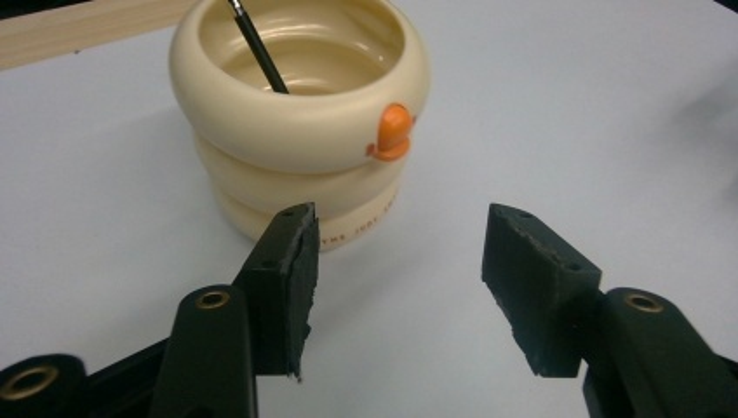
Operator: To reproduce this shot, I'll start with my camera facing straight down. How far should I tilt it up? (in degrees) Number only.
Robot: 33
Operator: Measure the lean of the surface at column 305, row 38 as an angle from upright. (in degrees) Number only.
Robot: 0
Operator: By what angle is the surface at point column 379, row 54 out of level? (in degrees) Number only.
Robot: 90
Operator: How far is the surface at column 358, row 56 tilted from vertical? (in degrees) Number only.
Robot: 1
